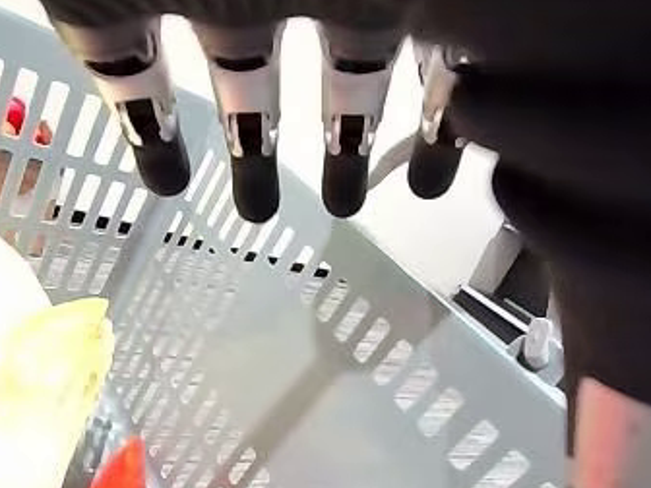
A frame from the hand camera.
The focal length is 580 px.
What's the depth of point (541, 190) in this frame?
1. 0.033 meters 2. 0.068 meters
2
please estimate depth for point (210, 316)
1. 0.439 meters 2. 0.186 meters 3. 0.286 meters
3
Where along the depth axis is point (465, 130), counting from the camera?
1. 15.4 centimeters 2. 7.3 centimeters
2
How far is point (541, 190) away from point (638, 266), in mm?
13 millimeters
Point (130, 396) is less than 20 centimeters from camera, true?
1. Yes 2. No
2
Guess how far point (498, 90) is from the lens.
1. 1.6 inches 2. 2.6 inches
2
